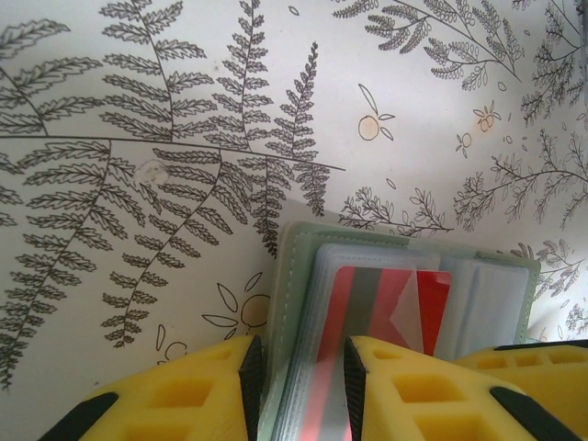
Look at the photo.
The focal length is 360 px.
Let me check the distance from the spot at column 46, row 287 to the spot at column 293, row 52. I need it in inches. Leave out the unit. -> 3.3
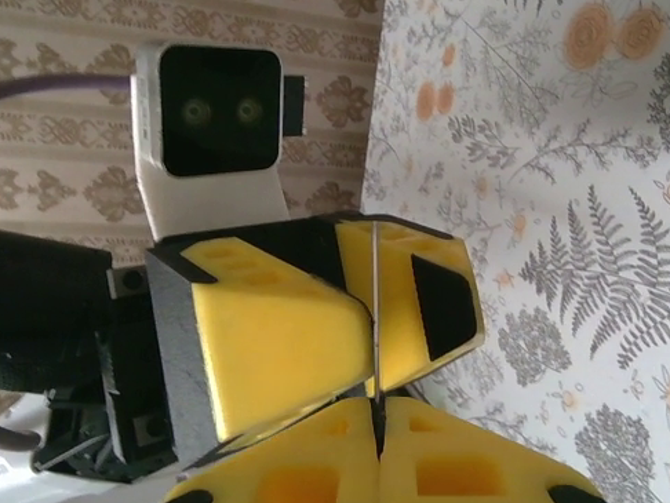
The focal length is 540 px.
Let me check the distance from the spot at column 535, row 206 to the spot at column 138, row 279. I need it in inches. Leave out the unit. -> 10.7
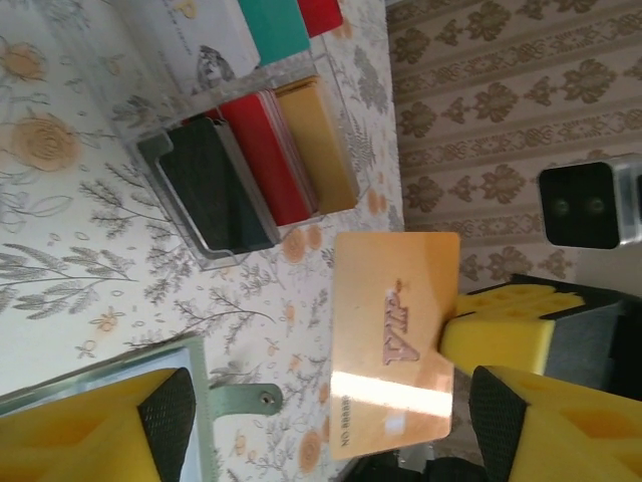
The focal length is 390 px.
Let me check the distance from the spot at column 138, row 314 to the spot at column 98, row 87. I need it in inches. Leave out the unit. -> 5.2
